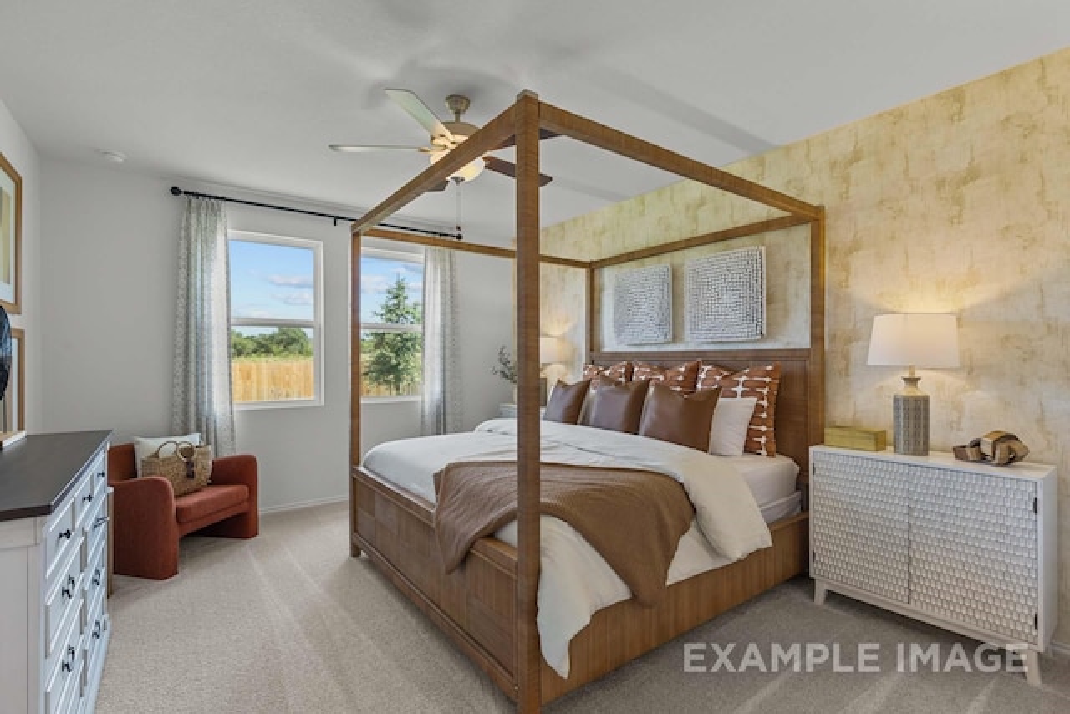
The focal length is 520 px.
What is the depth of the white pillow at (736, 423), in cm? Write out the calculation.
Edges: (737, 396), (722, 456)
True size ≈ 37.2 cm
Apparent size = √((737 − 722)² + (456 − 396)²) = 62 px
Depth = focal length × true size ÷ apparent size = 520 × 37.2 ÷ 62 = 312.0 cm
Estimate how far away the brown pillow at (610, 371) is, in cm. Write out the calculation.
Edges: (583, 370), (632, 372)
True size ≈ 40.3 cm
Apparent size = √((632 − 583)² + (372 − 370)²) = 49 px
Depth = focal length × true size ÷ apparent size = 520 × 40.3 ÷ 49 = 427.7 cm
